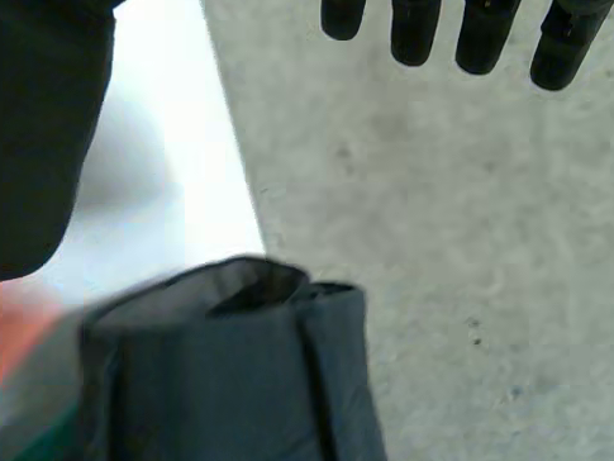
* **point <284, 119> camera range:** 20.4 inches
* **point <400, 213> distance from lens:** 20.6 inches
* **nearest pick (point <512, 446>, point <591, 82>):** Point <591, 82>
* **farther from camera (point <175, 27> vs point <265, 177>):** Point <265, 177>
